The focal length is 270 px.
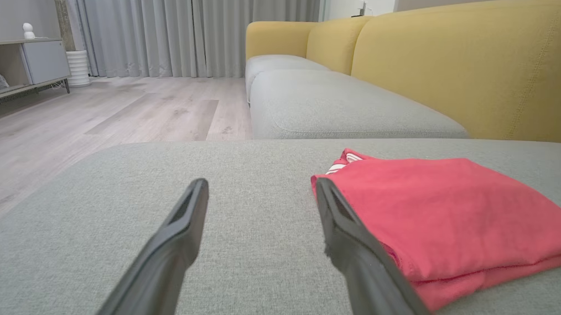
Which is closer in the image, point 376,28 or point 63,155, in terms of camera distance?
point 63,155

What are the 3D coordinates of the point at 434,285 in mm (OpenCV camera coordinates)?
(110, 92, 193)

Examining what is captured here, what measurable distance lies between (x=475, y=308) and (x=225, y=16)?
3.716 metres

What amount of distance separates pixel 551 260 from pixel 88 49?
13.910ft

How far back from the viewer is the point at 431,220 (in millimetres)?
233

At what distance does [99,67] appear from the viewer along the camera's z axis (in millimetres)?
3306

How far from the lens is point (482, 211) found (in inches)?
9.64

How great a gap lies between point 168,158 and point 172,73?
350.7 centimetres

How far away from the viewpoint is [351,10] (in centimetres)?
243.4

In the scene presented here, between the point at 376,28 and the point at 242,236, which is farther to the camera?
the point at 376,28

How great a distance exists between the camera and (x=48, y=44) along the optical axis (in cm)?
207.9

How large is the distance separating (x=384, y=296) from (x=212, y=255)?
18.7cm

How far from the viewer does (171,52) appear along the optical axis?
3.382m

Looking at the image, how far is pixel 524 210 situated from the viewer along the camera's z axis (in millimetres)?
252

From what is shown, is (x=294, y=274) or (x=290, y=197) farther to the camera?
(x=290, y=197)

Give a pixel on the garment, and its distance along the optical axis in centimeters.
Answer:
[450, 211], 24.1 centimeters

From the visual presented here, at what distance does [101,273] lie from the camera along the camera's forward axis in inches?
7.84

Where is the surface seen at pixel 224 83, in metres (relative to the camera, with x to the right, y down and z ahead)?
(-0.658, -0.877, 3.167)
